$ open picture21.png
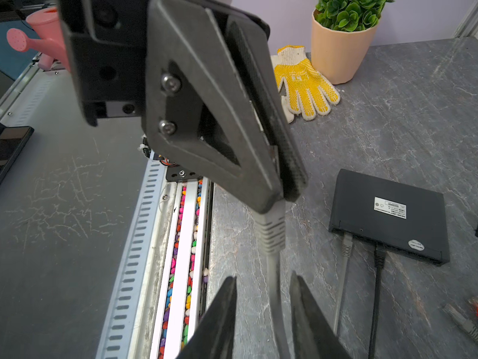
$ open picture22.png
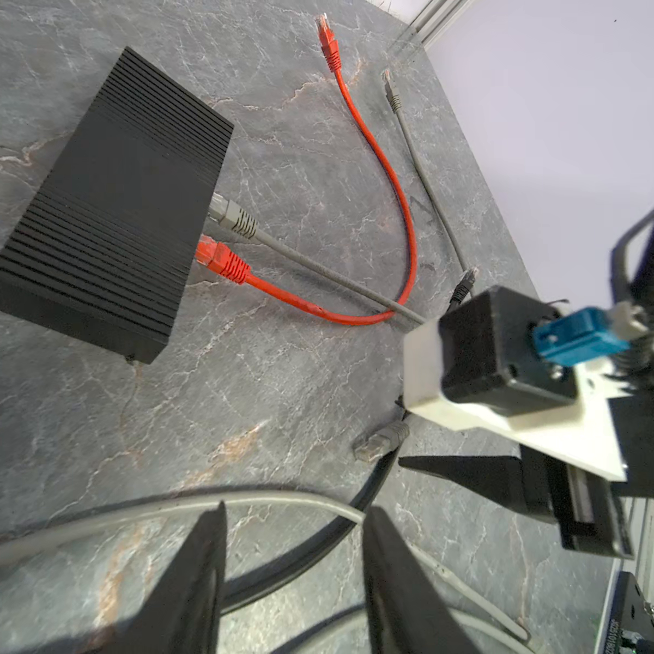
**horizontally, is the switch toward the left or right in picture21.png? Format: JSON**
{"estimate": "right"}

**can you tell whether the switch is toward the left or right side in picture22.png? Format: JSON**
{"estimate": "left"}

